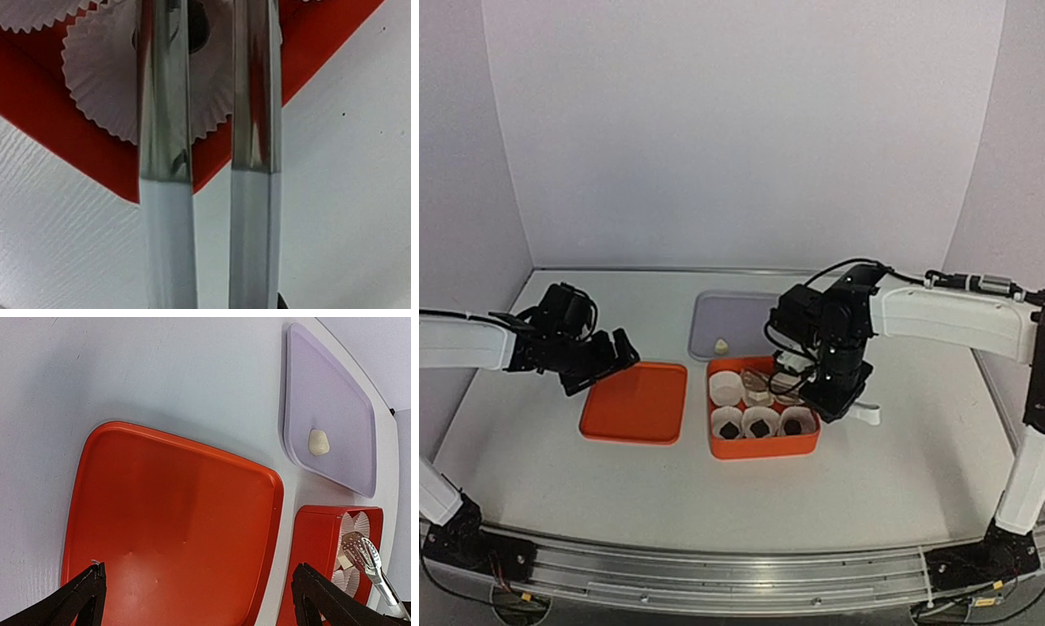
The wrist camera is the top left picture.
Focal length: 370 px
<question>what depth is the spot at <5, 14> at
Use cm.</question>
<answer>Maybe 11.5 cm.</answer>
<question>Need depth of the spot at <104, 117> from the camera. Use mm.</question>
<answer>The camera is 144 mm from the spot at <104, 117>.</answer>
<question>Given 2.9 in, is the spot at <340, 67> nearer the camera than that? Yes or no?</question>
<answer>no</answer>
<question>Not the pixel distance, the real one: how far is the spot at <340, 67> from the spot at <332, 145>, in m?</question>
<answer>roughly 0.045 m</answer>
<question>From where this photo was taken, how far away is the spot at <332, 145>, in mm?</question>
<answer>About 195 mm from the camera.</answer>
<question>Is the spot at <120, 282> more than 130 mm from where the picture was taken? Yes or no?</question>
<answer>yes</answer>
